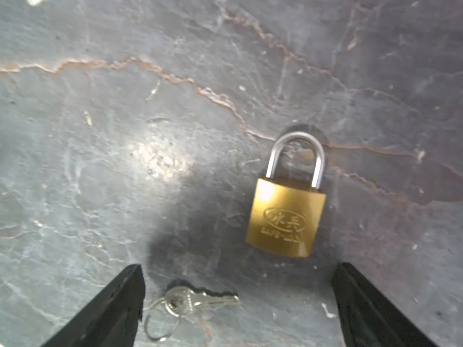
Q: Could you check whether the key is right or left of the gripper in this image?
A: left
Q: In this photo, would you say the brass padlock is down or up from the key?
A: up
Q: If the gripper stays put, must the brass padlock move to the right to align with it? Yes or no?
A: no
